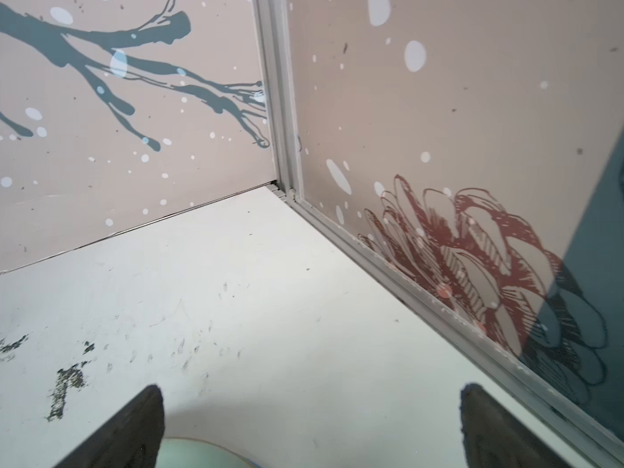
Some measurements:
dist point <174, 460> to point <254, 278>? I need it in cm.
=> 17.6 cm
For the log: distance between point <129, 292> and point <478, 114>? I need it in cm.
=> 37.6 cm
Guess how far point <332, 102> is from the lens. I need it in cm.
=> 38.7 cm
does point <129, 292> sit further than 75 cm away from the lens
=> No
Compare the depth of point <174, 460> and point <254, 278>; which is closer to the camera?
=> Point <174, 460>
